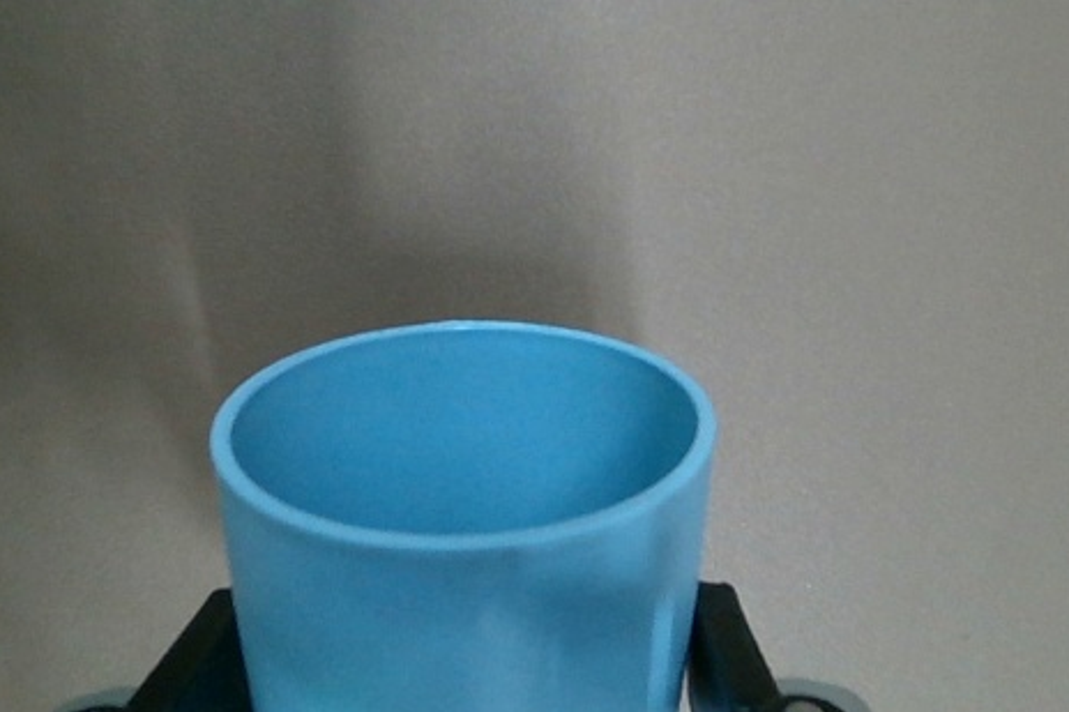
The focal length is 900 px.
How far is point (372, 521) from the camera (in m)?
0.171
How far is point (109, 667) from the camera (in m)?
0.188
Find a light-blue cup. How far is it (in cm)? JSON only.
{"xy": [464, 505], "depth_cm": 17.8}
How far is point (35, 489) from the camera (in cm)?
18.2
